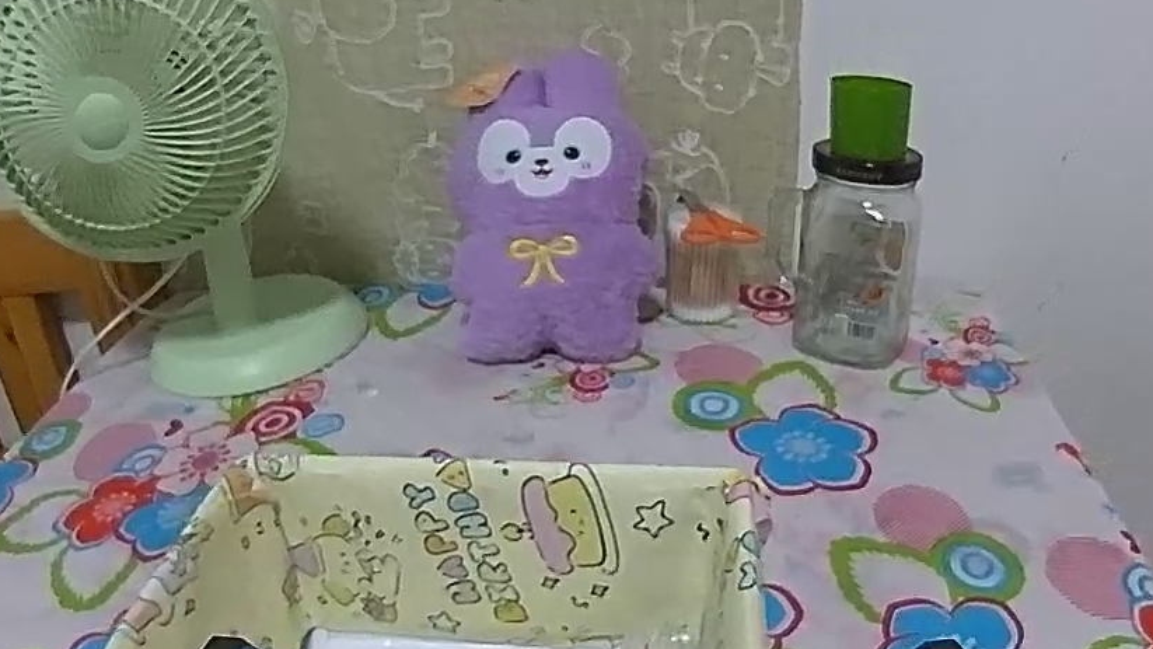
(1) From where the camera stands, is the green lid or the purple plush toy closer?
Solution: the green lid
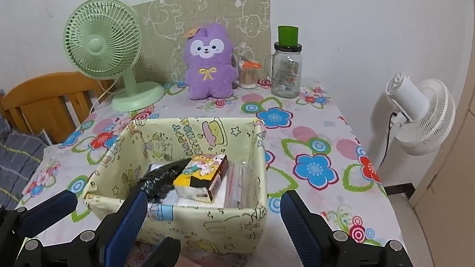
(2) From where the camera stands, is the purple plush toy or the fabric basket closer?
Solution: the fabric basket
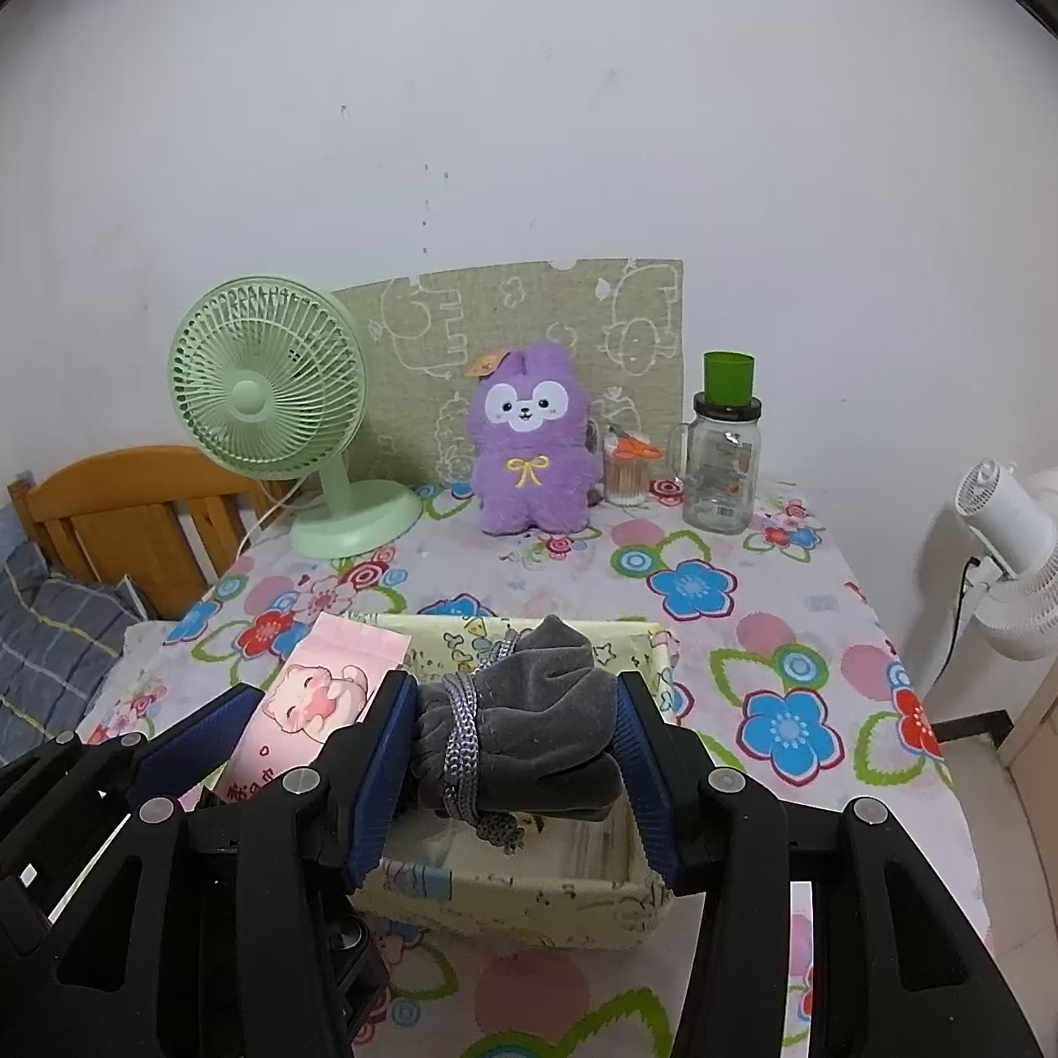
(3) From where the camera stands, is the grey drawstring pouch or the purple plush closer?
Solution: the grey drawstring pouch
